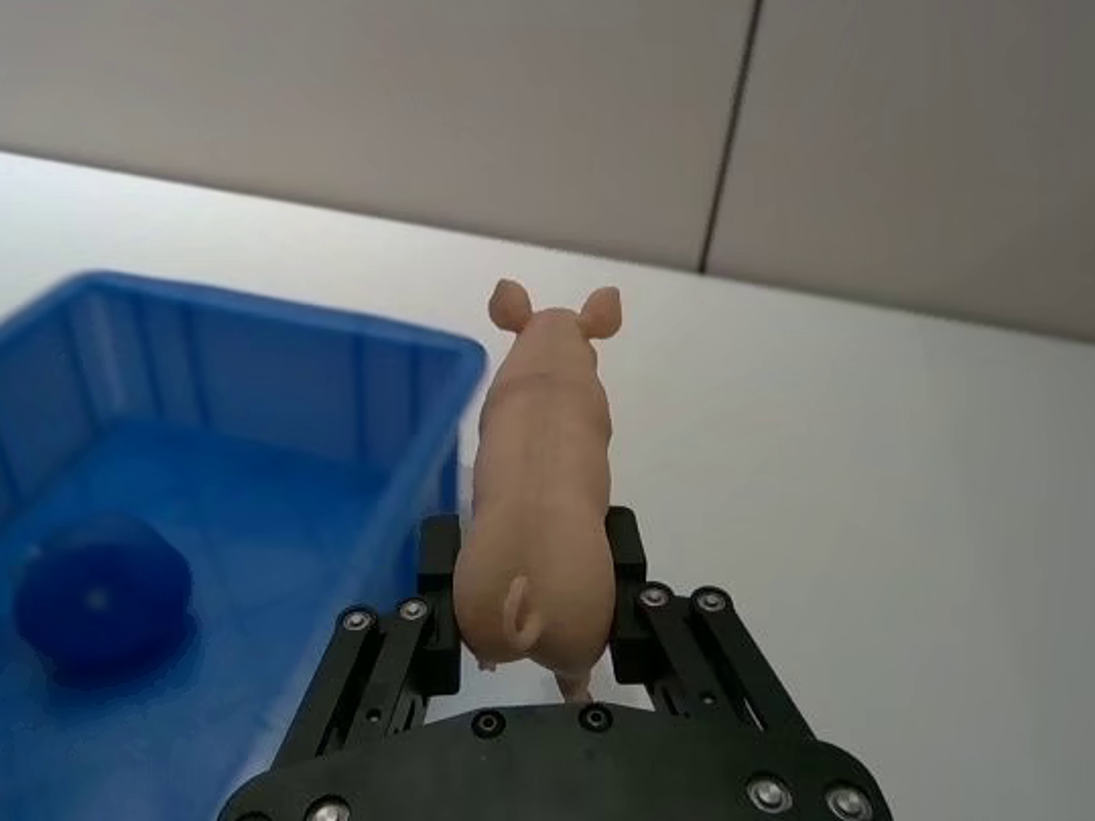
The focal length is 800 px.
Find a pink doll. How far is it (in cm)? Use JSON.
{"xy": [543, 448], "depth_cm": 16.4}
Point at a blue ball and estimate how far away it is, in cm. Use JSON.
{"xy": [102, 592], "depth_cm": 24.9}
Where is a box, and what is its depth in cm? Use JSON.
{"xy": [263, 307], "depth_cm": 31.5}
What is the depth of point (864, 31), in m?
0.437
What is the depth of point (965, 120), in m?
0.445
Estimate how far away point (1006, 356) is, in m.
0.466
